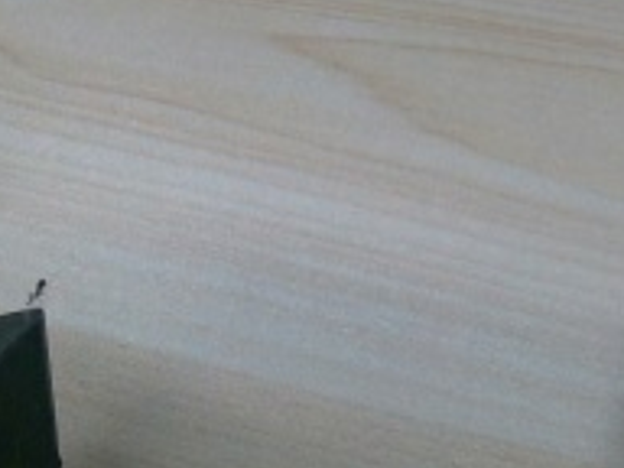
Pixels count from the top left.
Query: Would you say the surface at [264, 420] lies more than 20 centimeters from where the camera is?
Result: no
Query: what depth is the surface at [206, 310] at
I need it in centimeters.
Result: about 11.8 centimeters
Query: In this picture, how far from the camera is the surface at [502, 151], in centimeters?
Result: about 13.2 centimeters
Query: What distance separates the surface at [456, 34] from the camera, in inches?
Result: about 5.8 inches
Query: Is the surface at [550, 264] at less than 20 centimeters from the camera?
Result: yes
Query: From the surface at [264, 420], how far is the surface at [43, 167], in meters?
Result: about 0.068 meters
